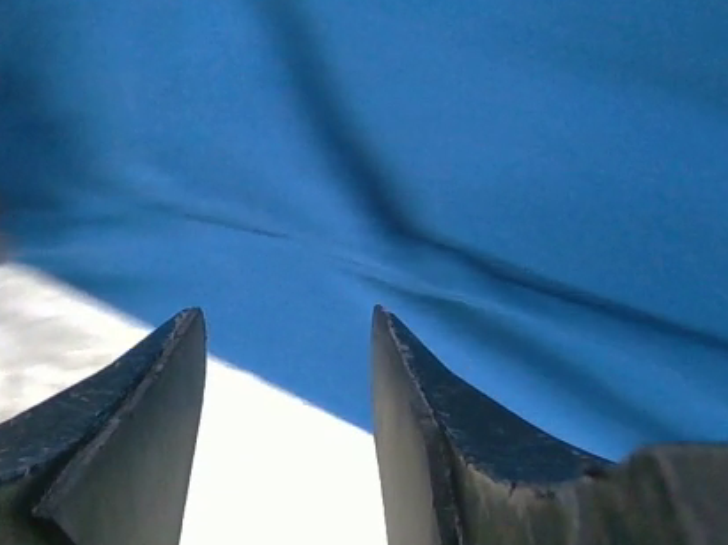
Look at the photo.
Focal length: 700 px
Range to the spot at (342, 236)? Roughly is fine. Answer: 27cm
Depth of the spot at (227, 73) from the viewer? Roughly is fine. Answer: 25cm
Could you estimate how far the spot at (277, 487) is from the camera? Roughly is fine. Answer: 35cm
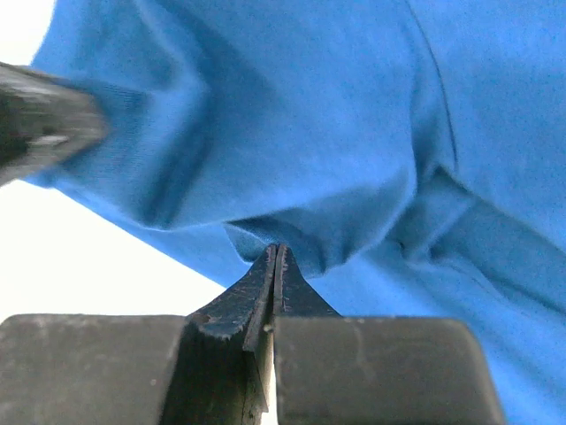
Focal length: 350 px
Range to the spot at (164, 112)? Roughly is fine. Answer: 17cm
Depth of the spot at (304, 185) from the viewer? Roughly is fine. Answer: 17cm
Could you estimate how far the spot at (245, 83) is from the camera? Roughly is fine. Answer: 17cm
